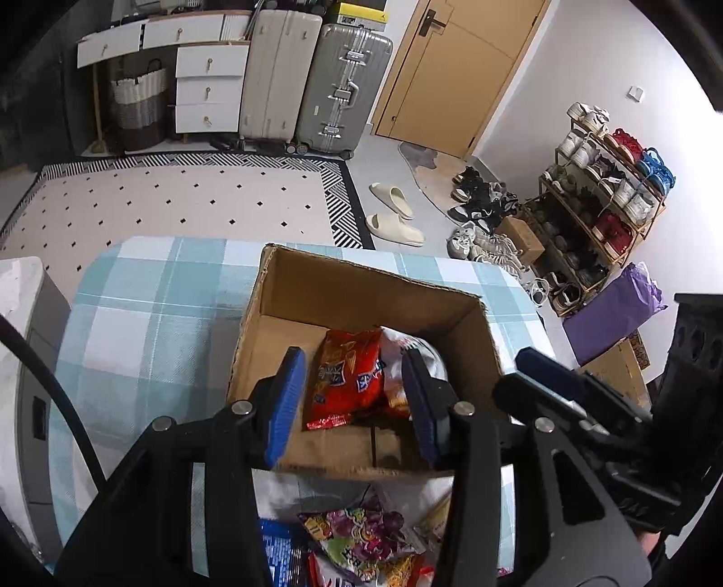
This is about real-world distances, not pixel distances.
What's the distance between the spot at pixel (184,211) and the spot at pixel (302,55)? Tell me briefly.
Answer:
Around 1.036m, point to point.
Estimate the distance between the camera and the spot at pixel (302,55). Tell me briefly.
Answer:
Close to 1.111m.
Which one's nearer, the spot at pixel (550,285) or the spot at pixel (504,274)? Tell me briefly.
Answer:
The spot at pixel (504,274), it seems.
